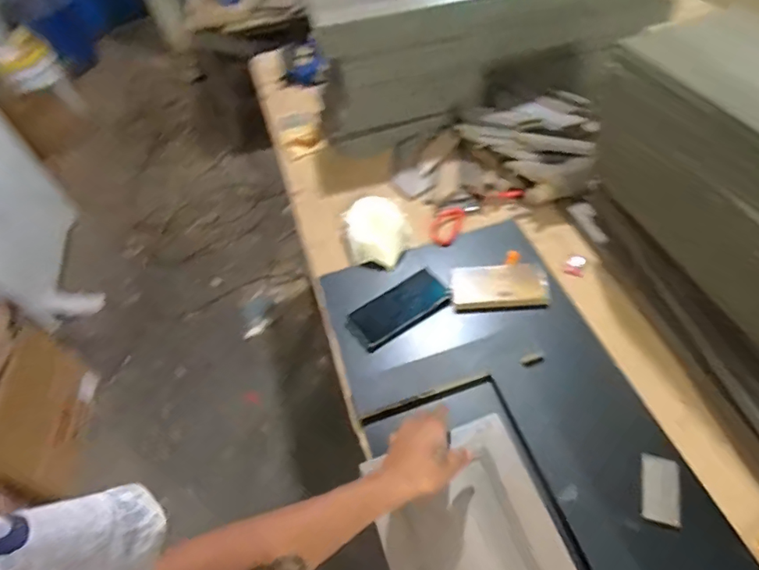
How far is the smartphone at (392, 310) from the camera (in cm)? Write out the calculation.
Edge pixels: (354, 336), (441, 282)
Physical size across the line of sight ≈ 16.5 cm
Size in the image = √((441 − 354)² + (336 − 282)²) = 102 px
Focal length ≈ 490 px
Depth = focal length × physical size / size in the image = 490 × 16.5 / 102 = 79.3 cm
